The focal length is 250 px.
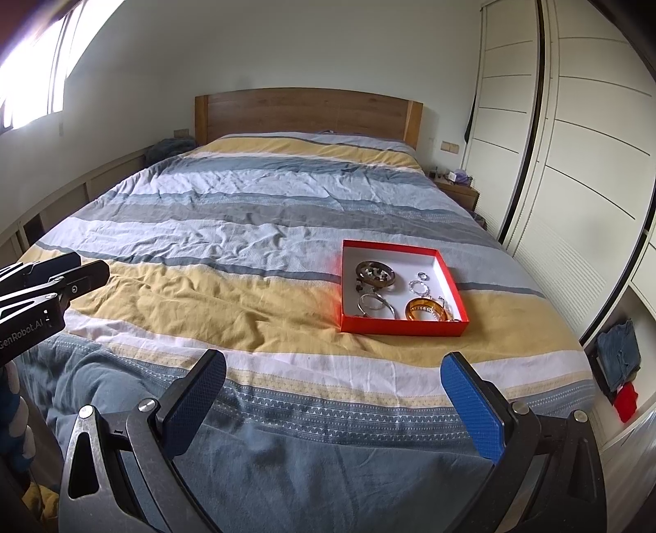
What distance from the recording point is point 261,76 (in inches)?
57.52

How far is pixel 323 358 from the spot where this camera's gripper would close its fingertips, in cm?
19.9

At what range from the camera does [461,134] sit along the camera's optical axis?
1739 millimetres

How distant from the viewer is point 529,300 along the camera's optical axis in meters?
0.457

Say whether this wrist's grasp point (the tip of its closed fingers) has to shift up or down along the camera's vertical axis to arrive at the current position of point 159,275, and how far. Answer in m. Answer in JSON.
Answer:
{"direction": "up", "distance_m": 0.045}

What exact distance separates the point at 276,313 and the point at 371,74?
6.622 ft

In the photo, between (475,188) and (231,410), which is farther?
(475,188)

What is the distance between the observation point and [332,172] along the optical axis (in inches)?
43.84

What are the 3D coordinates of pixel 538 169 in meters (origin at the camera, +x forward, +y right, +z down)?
(1.015, 1.201, -0.646)

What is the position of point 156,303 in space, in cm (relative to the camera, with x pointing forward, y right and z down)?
(35.1, -30.0, 4.0)

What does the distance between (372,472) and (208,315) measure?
0.307m

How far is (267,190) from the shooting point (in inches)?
33.68

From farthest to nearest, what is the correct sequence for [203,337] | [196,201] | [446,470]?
[196,201], [203,337], [446,470]

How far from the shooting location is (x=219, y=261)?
469mm

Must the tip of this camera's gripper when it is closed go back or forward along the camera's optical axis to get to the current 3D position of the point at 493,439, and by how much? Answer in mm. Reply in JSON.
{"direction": "back", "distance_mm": 72}

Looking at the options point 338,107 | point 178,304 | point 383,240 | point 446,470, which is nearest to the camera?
point 446,470

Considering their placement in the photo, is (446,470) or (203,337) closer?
(446,470)

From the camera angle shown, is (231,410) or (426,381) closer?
(231,410)

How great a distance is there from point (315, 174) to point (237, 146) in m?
0.756

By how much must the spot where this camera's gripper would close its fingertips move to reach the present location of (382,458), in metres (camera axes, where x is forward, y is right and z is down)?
(0.086, 0.050, 0.152)

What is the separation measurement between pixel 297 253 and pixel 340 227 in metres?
0.157

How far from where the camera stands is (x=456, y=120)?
65.57 inches

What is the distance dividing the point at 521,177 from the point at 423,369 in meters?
1.579

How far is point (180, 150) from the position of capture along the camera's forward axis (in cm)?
161.3

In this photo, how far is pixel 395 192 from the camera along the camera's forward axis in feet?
3.217

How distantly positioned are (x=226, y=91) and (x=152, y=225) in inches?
67.32

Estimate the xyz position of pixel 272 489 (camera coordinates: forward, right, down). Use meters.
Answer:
(0.174, -0.059, 0.200)
